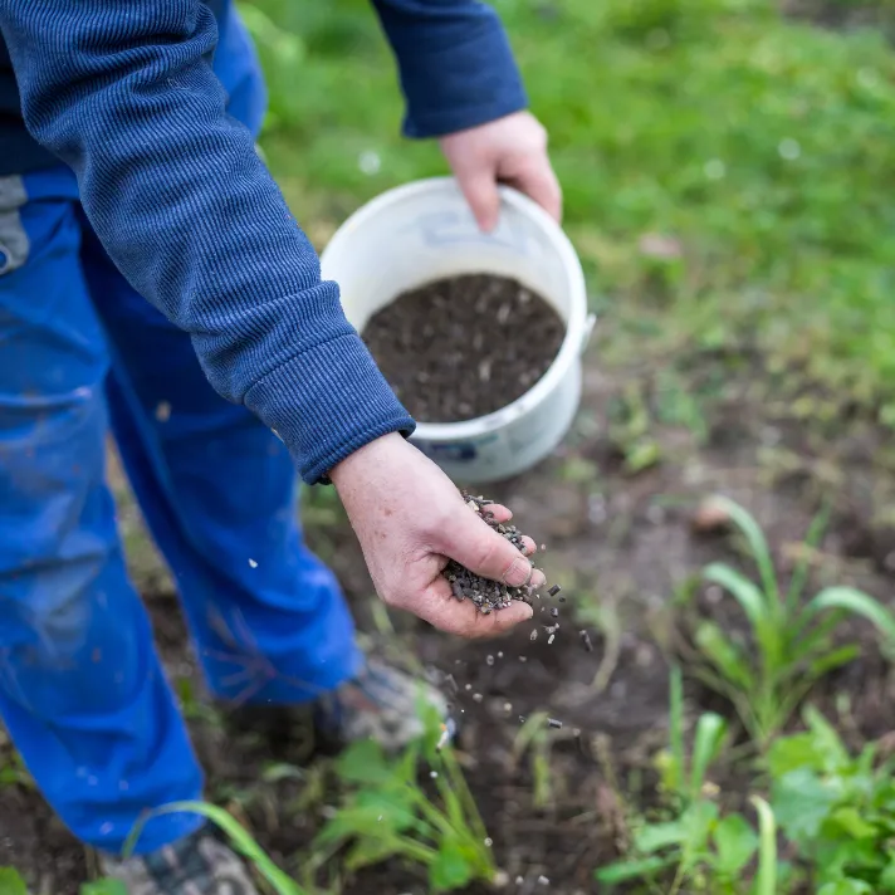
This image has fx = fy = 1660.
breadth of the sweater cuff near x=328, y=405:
9 centimeters
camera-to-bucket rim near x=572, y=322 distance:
138 centimeters
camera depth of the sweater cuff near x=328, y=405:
109 centimeters
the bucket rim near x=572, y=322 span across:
21 centimeters
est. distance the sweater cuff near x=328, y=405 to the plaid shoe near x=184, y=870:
54 centimeters
